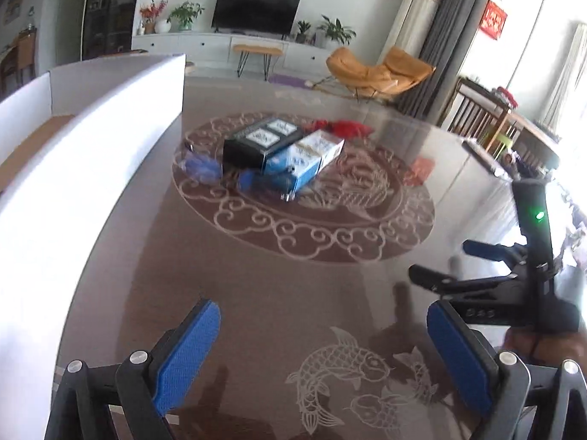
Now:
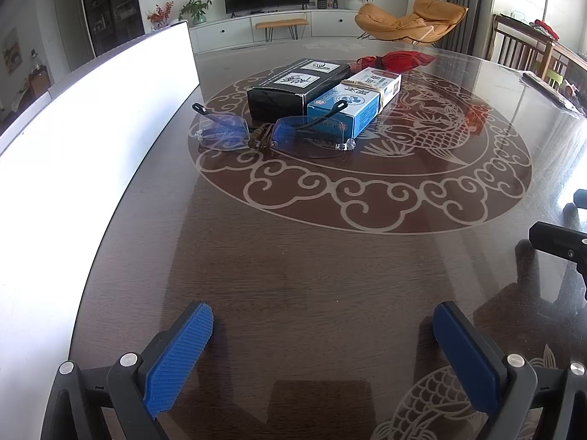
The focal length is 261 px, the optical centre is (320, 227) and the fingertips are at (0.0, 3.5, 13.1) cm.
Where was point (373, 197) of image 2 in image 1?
[300, 236]
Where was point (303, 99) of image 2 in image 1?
[264, 156]
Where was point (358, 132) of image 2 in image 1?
[299, 187]
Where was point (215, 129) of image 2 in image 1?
[195, 162]
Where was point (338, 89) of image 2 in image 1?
[291, 150]
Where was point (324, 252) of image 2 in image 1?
[263, 266]
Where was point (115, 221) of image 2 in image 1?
[109, 224]
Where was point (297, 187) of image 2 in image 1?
[250, 221]
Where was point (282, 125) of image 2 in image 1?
[246, 172]
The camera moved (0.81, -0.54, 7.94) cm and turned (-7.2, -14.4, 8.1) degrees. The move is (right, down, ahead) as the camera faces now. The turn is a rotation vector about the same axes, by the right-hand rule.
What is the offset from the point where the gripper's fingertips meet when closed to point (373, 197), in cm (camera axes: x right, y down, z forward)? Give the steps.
Match in image 1: (300, 236)
Lens distortion: small
Without the rotation = (300, 236) rotated by (7.2, 14.4, -8.1) degrees = (365, 201)
Disparity in x = 365 - 373 = -8 px, too small to triangulate
Estimated depth ≈ 16.0 cm
Right of the camera = (x - centre x) * depth / focal length = (373 - 320) * 16.0 / 261 = 3.2 cm
Down from the camera = (y - centre y) * depth / focal length = (197 - 227) * 16.0 / 261 = -1.8 cm
From the fingertips = (right, down, depth) - fingertips = (3.2, -1.8, 16.0) - (0.0, 3.5, 13.1) = (3.2, -5.3, 2.9) cm
Is that point where the fingertips would close? no
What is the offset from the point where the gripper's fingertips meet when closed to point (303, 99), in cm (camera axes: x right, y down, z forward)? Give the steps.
Match in image 1: (264, 156)
Lens distortion: too large to triangulate
Estimated depth ≈ 18.7 cm
Right of the camera ≈ -1.4 cm
Down from the camera ≈ -10.1 cm
From the fingertips = (right, down, depth) - fingertips = (-1.4, -10.1, 18.7) - (0.0, 3.5, 13.1) = (-1.4, -13.6, 5.6) cm
Is that point where the fingertips would close? no
